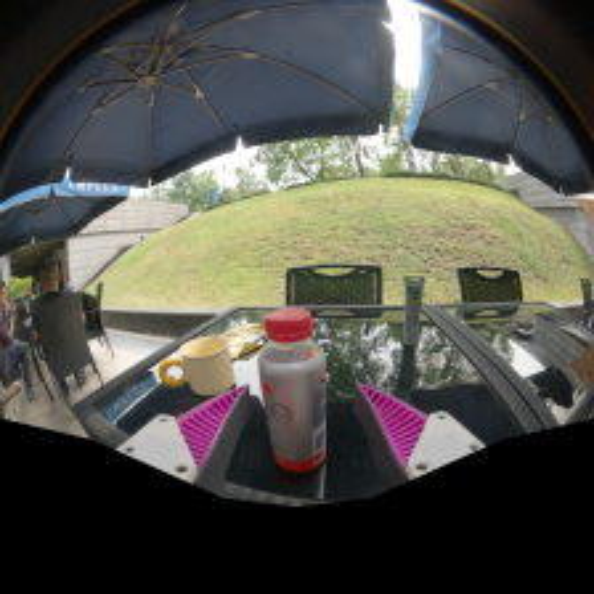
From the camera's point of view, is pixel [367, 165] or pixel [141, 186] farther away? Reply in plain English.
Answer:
Pixel [367, 165] is more distant.
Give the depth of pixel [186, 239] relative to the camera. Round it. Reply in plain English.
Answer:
484 centimeters or so.
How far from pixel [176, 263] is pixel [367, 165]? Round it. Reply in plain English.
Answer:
~474 centimeters
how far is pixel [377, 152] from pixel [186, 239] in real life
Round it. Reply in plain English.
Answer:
Roughly 489 centimeters.
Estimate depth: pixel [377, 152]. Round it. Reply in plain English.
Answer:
Around 439 centimeters.
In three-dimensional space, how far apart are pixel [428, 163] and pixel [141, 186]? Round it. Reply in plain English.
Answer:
About 567 centimeters, straight-line.
